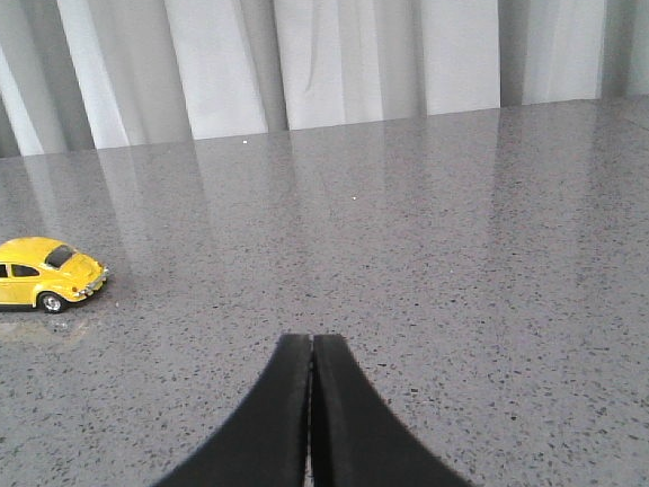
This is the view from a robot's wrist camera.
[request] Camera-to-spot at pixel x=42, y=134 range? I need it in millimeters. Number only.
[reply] 761
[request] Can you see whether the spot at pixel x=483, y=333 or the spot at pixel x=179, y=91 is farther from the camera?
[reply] spot at pixel x=179, y=91
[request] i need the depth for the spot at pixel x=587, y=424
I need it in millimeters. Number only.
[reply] 240
